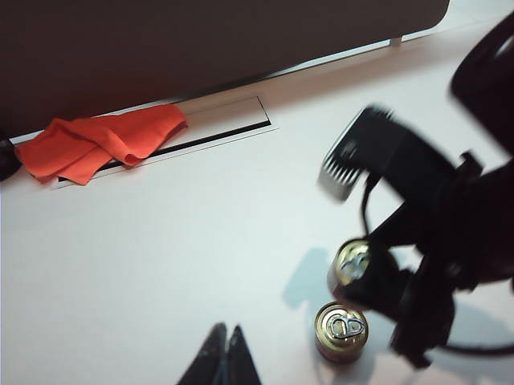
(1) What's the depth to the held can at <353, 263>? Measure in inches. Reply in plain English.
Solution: I'd estimate 11.8 inches.
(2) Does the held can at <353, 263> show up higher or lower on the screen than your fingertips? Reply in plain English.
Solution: In the picture, the held can at <353, 263> appears higher than the fingertips.
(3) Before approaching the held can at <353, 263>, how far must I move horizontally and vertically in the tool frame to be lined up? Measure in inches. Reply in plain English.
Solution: The gripper should go 3.2 inches right and 4.6 inches down.
